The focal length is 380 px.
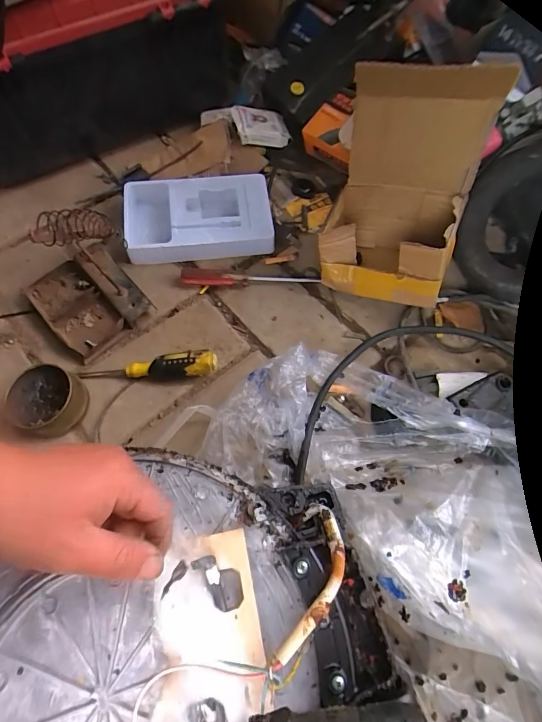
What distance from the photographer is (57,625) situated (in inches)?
10.45

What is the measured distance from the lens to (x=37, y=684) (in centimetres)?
25.2

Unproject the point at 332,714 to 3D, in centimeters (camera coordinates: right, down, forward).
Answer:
(3.6, 20.8, 22.5)

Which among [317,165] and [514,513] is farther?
[317,165]

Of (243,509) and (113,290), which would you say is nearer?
(243,509)

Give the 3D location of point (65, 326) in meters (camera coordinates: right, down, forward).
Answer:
(-0.227, -0.038, 0.421)

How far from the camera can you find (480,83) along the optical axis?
0.328m

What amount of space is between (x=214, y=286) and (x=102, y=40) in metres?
0.295

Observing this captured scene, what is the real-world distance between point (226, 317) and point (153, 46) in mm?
333

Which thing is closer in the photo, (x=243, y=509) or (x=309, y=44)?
(x=243, y=509)

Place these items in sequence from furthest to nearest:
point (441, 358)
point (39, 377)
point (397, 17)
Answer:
point (397, 17) → point (441, 358) → point (39, 377)

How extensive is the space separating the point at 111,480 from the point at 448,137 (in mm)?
418

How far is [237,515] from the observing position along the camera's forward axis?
30.1 cm

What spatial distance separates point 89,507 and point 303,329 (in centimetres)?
28.9

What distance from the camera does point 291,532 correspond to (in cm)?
29.3

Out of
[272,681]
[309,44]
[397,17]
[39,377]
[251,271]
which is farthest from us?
[309,44]

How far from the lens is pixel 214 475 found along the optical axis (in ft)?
1.009

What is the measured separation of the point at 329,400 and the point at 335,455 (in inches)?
2.34

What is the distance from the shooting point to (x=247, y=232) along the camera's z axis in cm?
45.8

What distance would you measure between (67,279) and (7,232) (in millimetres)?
119

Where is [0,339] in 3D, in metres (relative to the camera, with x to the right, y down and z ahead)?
(-0.298, -0.023, 0.422)

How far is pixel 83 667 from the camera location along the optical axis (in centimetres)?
25.8

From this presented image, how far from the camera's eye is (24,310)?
0.431 m
